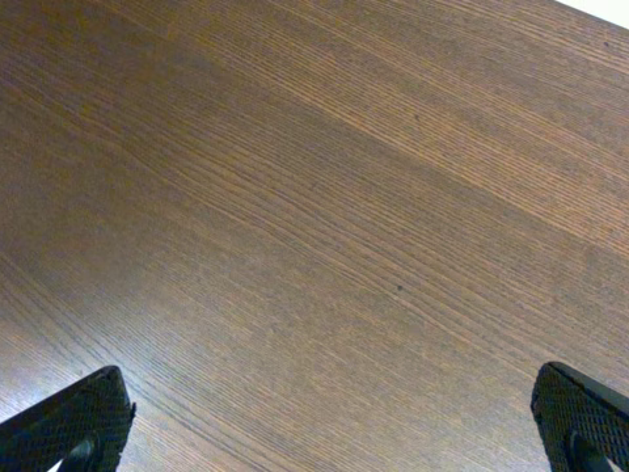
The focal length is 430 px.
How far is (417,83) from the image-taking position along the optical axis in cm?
32.0

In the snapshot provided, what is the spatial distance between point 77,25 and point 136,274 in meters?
0.225

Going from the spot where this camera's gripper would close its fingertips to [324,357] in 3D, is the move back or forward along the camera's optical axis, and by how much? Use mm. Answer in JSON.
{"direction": "forward", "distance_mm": 225}

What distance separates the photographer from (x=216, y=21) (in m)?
0.355

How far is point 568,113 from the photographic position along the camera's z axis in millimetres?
297

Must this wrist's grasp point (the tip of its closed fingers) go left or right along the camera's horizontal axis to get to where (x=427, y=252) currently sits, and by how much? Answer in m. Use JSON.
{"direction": "right", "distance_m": 0.080}

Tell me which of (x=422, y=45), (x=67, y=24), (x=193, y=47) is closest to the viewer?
(x=422, y=45)

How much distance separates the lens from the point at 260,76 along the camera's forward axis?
344mm

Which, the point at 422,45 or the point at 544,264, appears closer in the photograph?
the point at 544,264

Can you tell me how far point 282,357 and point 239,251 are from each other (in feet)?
0.291

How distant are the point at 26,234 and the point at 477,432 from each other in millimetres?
398

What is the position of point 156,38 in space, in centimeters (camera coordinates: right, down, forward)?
(-13.3, -16.6, 36.4)

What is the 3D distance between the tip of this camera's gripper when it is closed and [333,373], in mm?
234

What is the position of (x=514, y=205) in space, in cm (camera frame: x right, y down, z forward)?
(14.5, -2.2, 30.1)

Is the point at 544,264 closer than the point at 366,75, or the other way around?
the point at 544,264

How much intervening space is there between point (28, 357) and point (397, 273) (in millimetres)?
317

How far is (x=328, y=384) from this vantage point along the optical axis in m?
0.319

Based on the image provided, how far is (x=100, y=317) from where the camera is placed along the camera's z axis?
358 mm

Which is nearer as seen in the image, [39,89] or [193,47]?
[193,47]

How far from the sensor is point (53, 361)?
1.192 feet

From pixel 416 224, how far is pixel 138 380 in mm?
253

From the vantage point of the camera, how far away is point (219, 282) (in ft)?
1.116

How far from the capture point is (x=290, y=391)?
0.324 m

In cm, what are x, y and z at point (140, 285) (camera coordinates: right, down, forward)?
(-14.1, 4.0, 35.3)

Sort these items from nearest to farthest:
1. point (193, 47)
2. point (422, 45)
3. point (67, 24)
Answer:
point (422, 45), point (193, 47), point (67, 24)

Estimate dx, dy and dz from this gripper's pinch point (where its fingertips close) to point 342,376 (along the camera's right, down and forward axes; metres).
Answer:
(0.017, 0.071, 0.222)

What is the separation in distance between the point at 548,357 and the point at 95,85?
421 mm
